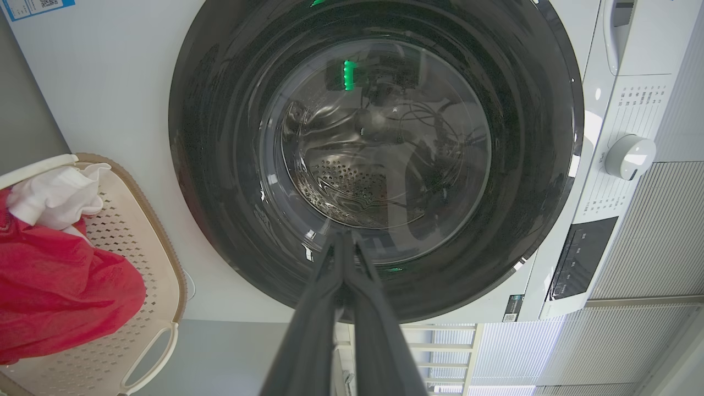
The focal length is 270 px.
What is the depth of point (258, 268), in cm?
36.4
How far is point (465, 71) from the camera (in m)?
0.276
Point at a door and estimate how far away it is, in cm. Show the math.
Pixel: (219, 165)
Edge pixels: (173, 161), (571, 161)
Apparent span = 571 - 173 = 398 px
Actual span: about 44.2 cm
Depth = focal length * actual span / apparent span = 270 * 44.2 / 398 = 30.0 cm
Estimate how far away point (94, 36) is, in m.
0.292
